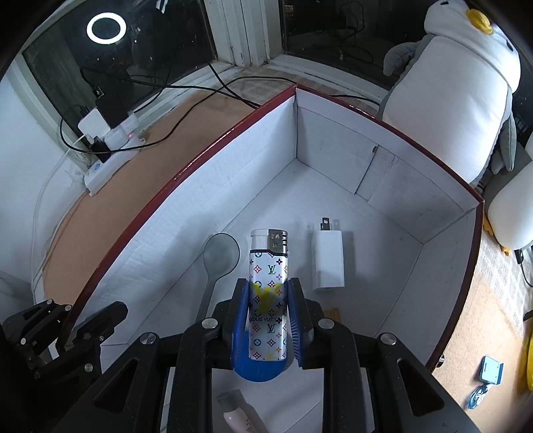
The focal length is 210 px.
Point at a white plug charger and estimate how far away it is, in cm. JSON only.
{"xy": [328, 262], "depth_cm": 15.3}
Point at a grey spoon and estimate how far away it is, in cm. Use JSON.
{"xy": [222, 255], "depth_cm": 18.7}
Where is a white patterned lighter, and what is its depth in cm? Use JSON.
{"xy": [267, 262], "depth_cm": 12.0}
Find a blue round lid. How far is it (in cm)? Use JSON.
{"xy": [258, 373], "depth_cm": 14.4}
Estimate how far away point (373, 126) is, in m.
0.131
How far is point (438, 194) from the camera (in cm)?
12.7
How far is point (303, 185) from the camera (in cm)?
22.3
